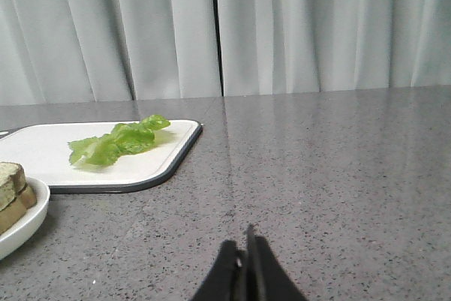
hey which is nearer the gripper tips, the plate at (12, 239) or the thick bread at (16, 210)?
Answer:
The plate.
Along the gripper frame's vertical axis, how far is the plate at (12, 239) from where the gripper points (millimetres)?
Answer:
84 mm down.
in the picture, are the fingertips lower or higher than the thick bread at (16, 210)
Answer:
Lower.
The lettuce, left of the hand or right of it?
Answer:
Left.
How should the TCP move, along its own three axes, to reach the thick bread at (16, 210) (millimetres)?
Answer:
206 mm to the left, 86 mm down, 204 mm forward.
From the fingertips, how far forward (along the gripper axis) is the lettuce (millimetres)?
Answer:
368 mm.
